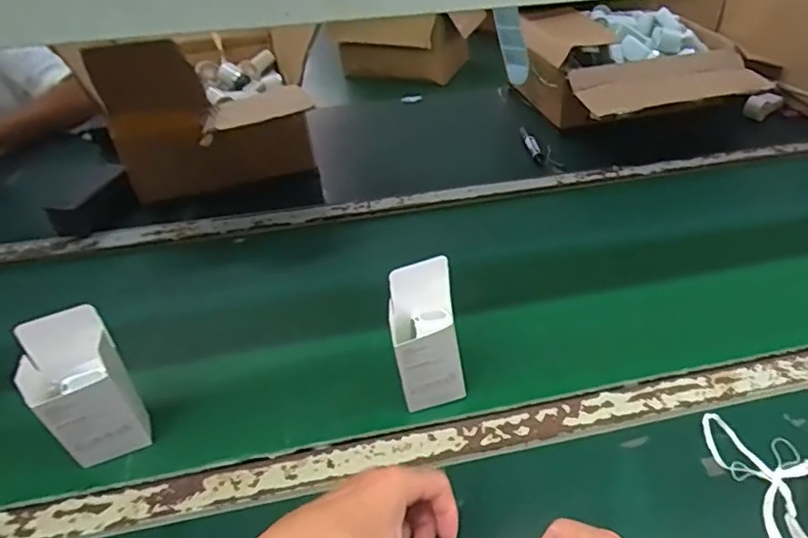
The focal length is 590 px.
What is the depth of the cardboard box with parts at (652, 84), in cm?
109.8
